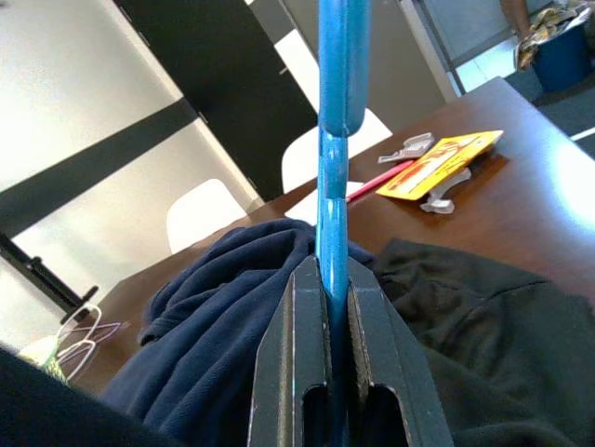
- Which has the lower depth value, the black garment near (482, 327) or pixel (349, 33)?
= pixel (349, 33)
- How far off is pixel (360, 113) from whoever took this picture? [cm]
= 8.9
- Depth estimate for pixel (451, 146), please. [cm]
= 46.7
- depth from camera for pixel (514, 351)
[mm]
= 204
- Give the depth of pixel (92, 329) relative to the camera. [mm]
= 844
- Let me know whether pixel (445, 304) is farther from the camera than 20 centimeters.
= yes
